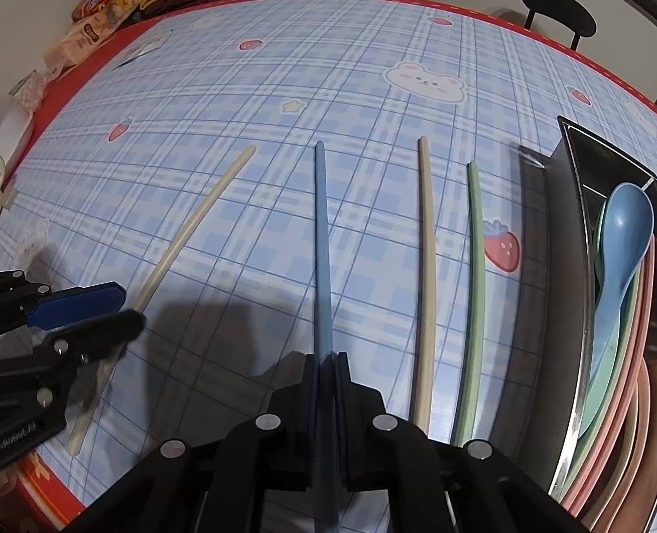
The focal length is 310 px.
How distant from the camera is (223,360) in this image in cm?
13.2

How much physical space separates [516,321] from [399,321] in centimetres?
6.0

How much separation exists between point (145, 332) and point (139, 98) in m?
0.258

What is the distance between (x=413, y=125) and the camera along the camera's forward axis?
0.184m

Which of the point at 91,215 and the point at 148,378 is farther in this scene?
the point at 91,215

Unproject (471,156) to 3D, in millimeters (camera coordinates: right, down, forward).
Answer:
(89, -70, 170)

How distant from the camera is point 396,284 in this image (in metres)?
0.140

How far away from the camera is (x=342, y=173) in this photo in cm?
17.0

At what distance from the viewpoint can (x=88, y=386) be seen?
5.09 inches

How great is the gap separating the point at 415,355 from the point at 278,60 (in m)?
0.264

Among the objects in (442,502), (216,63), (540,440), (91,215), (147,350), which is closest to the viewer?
(442,502)

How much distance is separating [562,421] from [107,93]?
50.2cm

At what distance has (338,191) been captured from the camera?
0.165 meters

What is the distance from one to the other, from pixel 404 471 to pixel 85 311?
0.165m

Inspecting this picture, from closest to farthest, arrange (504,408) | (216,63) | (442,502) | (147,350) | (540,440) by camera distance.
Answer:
(442,502) → (540,440) → (504,408) → (147,350) → (216,63)

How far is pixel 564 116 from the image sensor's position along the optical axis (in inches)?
7.42

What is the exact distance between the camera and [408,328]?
13.1 cm

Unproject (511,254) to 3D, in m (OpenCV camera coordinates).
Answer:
(0.096, -0.007, 0.142)

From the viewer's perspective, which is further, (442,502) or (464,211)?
(464,211)

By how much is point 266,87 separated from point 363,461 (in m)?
0.251

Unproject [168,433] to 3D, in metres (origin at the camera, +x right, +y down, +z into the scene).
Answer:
(-0.077, 0.080, 0.119)

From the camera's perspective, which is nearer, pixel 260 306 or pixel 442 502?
pixel 442 502

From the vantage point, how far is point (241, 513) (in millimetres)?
46
